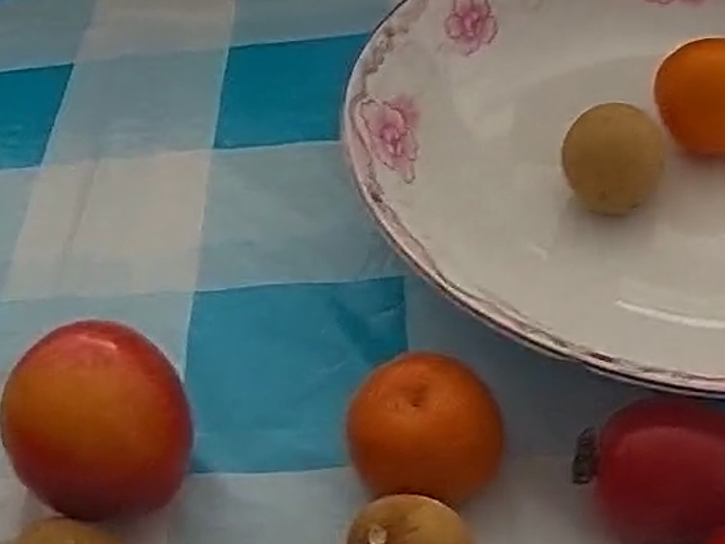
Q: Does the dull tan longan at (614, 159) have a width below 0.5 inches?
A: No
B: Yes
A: A
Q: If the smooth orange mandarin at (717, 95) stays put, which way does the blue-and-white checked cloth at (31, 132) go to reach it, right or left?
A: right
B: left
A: A
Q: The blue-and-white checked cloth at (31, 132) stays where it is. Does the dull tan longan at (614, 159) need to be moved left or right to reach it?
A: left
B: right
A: A
